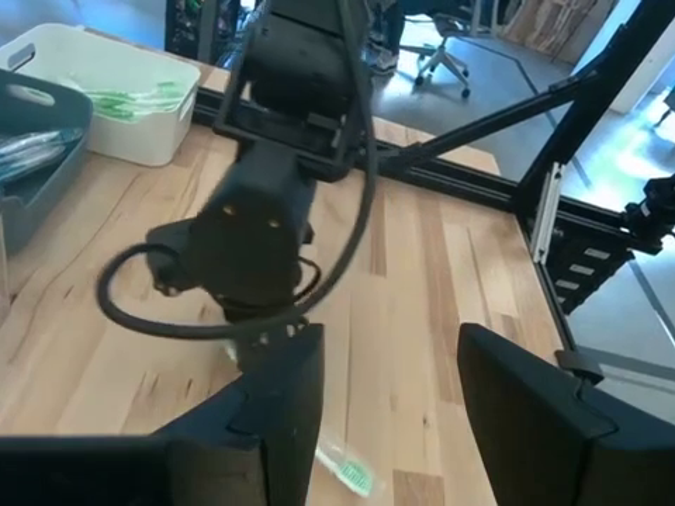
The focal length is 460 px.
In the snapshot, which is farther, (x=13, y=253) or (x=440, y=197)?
(x=440, y=197)

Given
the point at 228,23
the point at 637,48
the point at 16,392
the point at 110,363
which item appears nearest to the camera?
the point at 16,392

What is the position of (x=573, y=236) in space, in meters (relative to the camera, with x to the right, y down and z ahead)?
(0.401, -0.028, 0.755)

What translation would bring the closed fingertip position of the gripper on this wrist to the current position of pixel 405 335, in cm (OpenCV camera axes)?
(6.0, 6.9, 38.4)

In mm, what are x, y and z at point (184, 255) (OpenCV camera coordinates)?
(-83, 1, 251)

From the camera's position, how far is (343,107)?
271 mm

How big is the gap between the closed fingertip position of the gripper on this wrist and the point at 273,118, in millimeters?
201

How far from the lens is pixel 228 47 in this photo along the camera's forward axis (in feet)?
7.946

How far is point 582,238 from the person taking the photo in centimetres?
75.5

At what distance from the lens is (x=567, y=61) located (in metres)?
4.283

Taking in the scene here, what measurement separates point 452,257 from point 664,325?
2.027 metres

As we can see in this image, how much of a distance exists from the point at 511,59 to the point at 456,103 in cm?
162.8

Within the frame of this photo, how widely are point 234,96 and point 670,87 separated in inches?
198.51

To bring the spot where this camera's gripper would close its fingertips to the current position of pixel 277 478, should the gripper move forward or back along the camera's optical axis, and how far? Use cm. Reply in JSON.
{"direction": "back", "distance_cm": 4.6}

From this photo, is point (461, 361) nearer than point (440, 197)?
Yes

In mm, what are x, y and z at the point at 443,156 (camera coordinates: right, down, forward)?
(186, -168, 787)

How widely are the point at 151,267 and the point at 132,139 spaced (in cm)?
28.3

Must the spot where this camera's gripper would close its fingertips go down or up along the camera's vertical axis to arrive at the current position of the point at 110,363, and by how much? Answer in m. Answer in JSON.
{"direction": "down", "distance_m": 0.071}

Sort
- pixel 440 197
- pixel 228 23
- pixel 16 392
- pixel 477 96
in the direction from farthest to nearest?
pixel 477 96, pixel 228 23, pixel 440 197, pixel 16 392

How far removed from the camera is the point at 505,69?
3.993 metres

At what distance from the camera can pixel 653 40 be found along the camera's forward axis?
1.755 ft

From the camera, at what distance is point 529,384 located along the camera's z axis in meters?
0.072

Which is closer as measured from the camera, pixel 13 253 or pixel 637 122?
pixel 13 253

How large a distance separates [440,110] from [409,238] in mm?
2585

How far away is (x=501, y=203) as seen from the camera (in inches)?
28.71

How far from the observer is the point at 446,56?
134.94 inches

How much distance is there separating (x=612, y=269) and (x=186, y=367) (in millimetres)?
740
